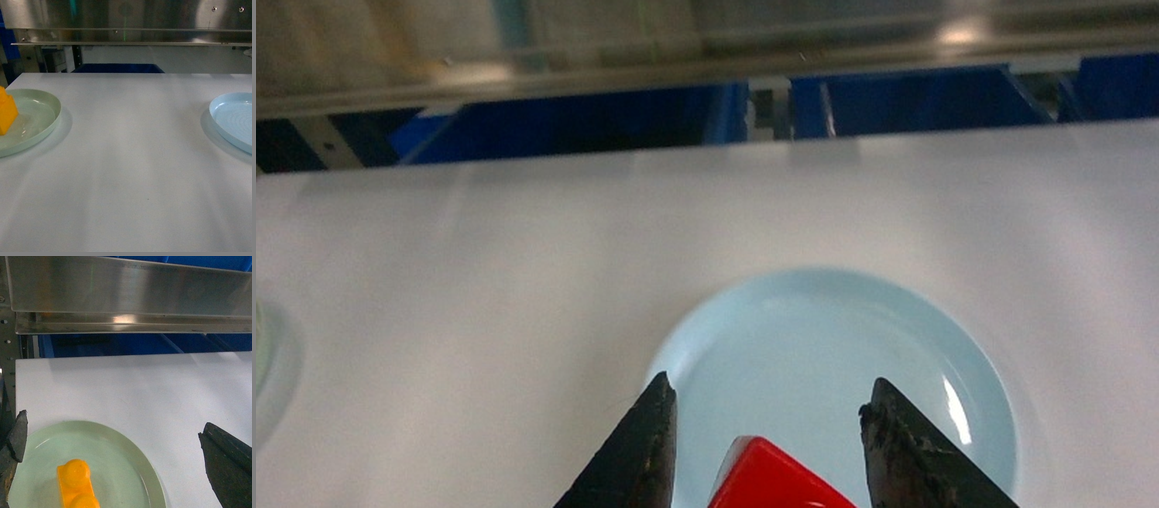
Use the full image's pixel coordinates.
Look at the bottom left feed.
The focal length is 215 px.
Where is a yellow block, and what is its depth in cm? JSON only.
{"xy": [76, 487], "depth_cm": 19.4}
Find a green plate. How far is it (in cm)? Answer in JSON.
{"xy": [131, 466], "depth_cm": 26.3}
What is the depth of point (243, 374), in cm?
45.7
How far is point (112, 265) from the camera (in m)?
0.253
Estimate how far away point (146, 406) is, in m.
0.350
